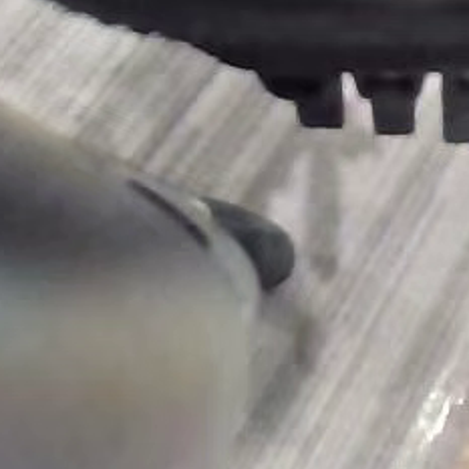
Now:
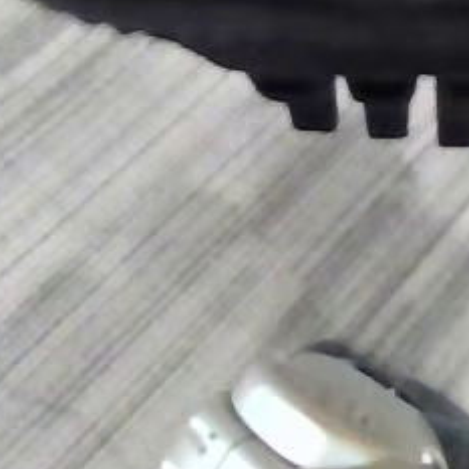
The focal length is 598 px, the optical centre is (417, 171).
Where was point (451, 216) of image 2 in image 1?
hidden
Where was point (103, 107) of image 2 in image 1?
out of view
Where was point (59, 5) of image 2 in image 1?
on the gripper
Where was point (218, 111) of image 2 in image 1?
out of view
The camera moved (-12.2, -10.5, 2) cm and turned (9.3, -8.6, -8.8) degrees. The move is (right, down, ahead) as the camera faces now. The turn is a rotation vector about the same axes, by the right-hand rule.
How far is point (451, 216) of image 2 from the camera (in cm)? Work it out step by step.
In image 1: hidden, so can't triangulate
Depth ~ 59.7 cm
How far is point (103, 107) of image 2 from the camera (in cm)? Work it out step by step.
In image 1: out of view, so can't triangulate
Depth ~ 56.7 cm
